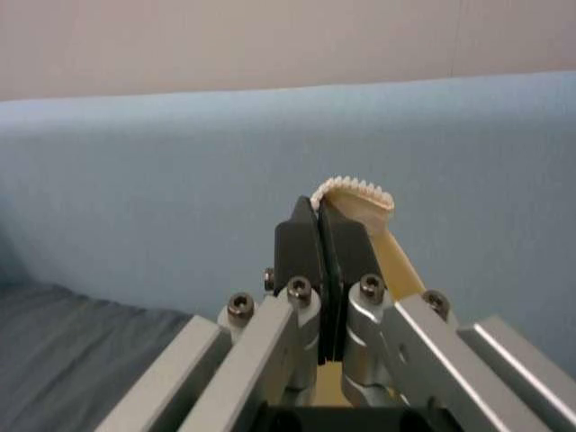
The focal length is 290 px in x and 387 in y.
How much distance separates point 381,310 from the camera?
0.289 ft

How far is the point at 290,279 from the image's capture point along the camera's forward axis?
3.84 inches

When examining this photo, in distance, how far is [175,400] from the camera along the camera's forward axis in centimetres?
6.1

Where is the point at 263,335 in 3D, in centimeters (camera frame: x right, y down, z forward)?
(-0.5, 2.2, 7.3)

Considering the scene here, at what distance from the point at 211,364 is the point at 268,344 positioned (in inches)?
0.58

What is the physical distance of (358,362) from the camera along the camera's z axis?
95 mm

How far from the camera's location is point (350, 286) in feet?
0.316

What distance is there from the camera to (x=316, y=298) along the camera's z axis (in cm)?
9.3

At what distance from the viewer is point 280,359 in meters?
0.075

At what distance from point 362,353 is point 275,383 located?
0.108ft

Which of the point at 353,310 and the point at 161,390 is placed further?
the point at 353,310

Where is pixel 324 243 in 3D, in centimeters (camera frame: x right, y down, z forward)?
(1.6, 0.7, 11.8)

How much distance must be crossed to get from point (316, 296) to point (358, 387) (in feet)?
0.094

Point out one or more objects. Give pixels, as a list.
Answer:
- ribbed hem (353, 188)

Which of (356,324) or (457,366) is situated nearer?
(457,366)

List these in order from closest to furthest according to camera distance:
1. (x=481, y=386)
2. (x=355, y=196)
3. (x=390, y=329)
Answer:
(x=481, y=386) → (x=390, y=329) → (x=355, y=196)

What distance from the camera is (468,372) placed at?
6.1 cm

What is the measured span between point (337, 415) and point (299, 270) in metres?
0.045
